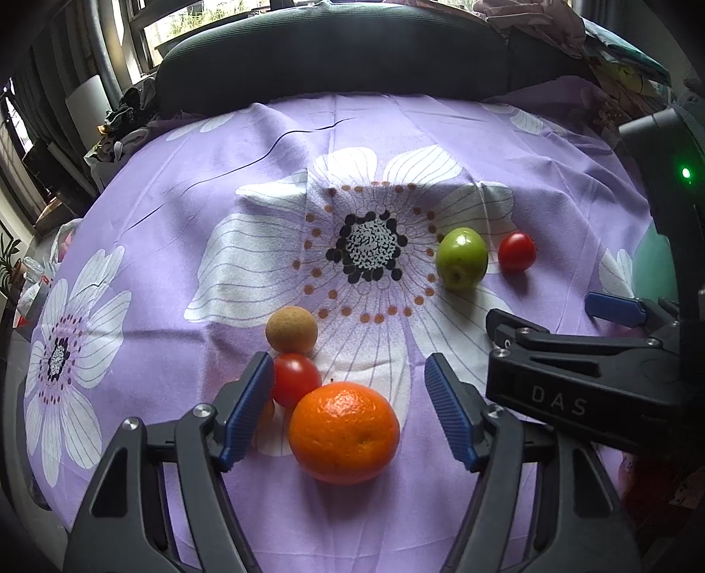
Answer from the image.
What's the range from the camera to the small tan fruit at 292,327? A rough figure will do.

13 cm.

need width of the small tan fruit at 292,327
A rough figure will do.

3 cm.

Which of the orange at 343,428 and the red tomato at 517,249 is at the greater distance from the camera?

The red tomato.

